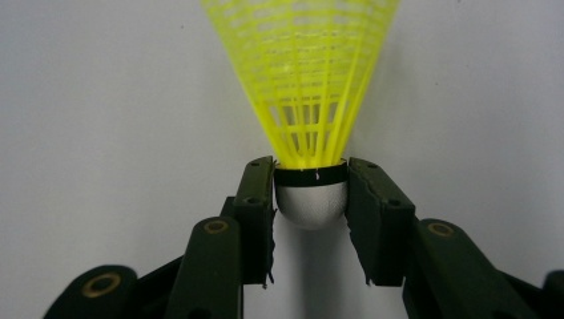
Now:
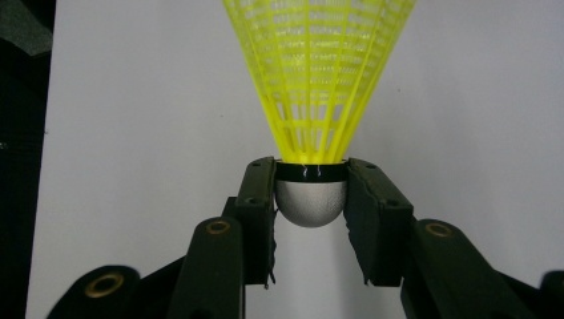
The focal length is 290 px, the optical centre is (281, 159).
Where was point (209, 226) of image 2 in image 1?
on the gripper
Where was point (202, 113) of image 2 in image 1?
[155, 24]
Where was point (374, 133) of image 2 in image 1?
[414, 69]
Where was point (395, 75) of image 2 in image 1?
out of view
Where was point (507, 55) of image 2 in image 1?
out of view
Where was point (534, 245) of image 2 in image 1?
out of view
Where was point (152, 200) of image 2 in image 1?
[74, 148]
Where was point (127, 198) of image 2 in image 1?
[39, 143]
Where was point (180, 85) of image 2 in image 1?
out of view
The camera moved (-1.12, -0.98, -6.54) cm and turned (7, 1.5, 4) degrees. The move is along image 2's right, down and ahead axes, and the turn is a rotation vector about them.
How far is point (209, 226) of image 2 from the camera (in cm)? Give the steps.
Same point in image 1: it moves with the camera, so can't triangulate
Estimated depth ≈ 6.9 cm
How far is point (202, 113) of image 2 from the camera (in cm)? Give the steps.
Same point in image 1: (155, 24)
Lens distortion: small
With the camera's turn undone = (155, 24) rotated by (-7, -1.5, -4) degrees = (144, 73)
Disparity in x = 144 - 202 = -58 px
Pixels from centre = 144 - 281 = -137 px
Depth = (focal length · move right - pixels from centre · move ahead) / disparity = (290 · (-1.12) - (-137) · (-6.54)) / (-58) = (-324.8 - 895.98) / (-58) = -1220.78 / (-58) = 21.0 cm
